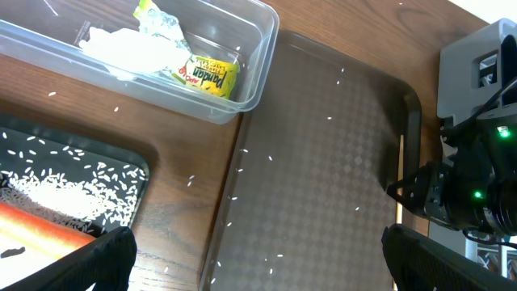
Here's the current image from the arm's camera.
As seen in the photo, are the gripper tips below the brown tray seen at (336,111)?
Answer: Yes
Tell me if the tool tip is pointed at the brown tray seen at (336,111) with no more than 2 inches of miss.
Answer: No
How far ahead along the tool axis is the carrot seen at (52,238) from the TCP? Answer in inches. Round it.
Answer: 4 inches
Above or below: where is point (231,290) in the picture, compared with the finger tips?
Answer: Below
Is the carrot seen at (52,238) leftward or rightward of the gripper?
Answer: Left
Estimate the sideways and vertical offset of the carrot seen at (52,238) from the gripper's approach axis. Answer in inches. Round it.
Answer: 8 inches to the left / 5 inches down
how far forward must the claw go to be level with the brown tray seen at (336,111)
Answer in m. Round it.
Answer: 0.32 metres
